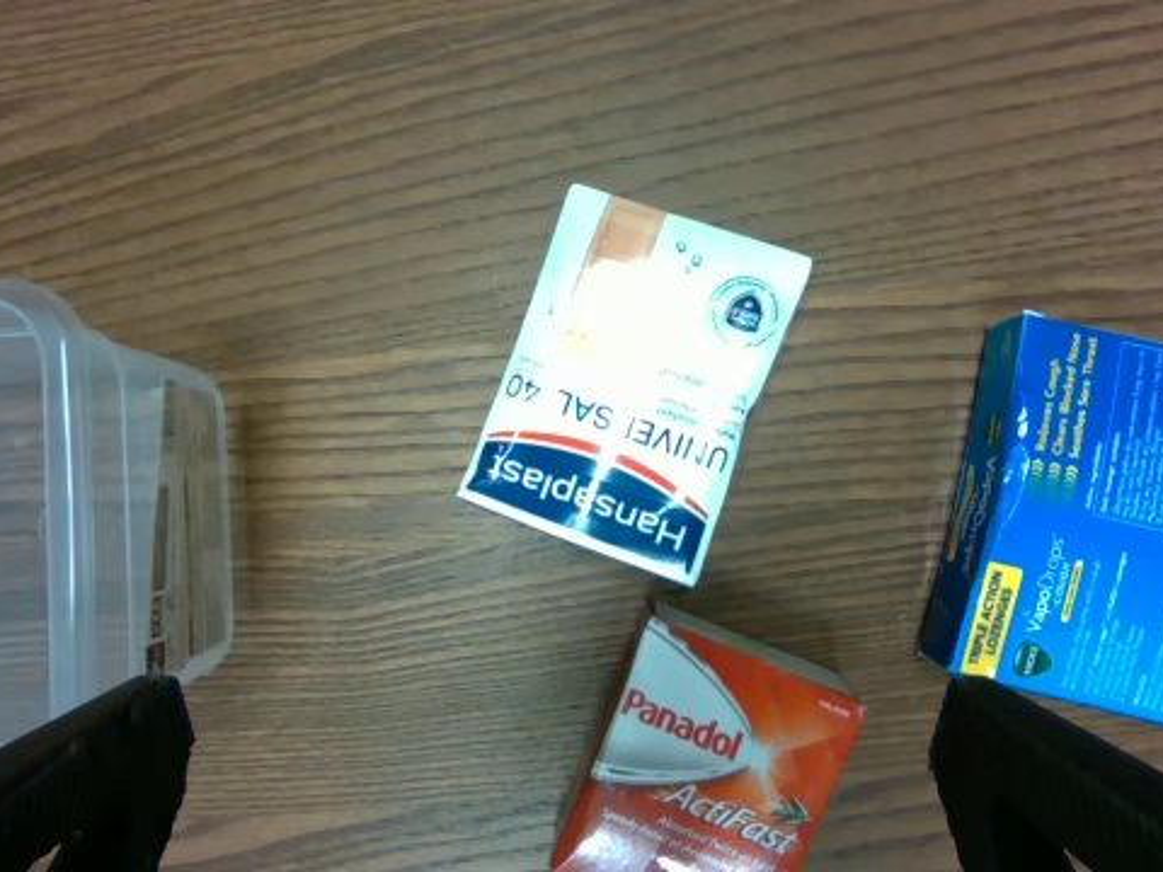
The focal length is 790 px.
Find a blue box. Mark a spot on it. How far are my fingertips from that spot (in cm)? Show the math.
Where the fingertips would meet: at (548, 721), depth ≈ 9.5 cm
Blue box: at (1130, 434), depth ≈ 23.3 cm
Ahead = object depth - fingertip depth = 23.3 - 9.5 = 13.8 cm
Right of the fingertips ≈ 17.3 cm
Down from the fingertips ≈ -3.4 cm
Distance = √(ahead² + right² + down²) = √(13.8² + 17.3² + (-3.4)²) = 22.4 cm
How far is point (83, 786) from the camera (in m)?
0.077
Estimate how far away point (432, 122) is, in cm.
29.3
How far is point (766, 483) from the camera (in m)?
0.273
